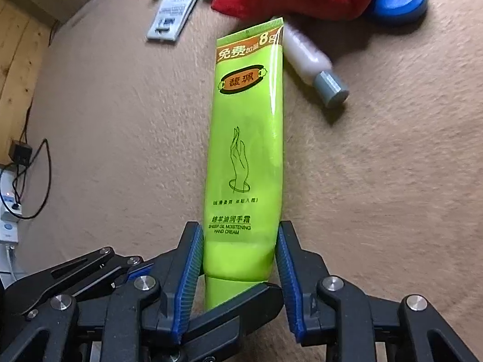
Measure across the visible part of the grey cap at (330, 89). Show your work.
Real size ≈ 2.0 cm
Edges: (317, 74), (341, 102)
Size in the image = sqrt((341 - 317)^2 + (102 - 74)^2) = 37 px
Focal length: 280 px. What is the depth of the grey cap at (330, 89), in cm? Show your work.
Depth = focal length * real size / size in the image = 280 * 2.0 / 37 = 15.1 cm
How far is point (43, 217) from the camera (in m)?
0.377
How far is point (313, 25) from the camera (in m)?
0.175
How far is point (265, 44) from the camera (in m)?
0.137
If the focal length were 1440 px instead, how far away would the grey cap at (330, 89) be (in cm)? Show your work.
Depth = focal length * real size / size in the image = 1440 * 2.0 / 37 = 77.8 cm
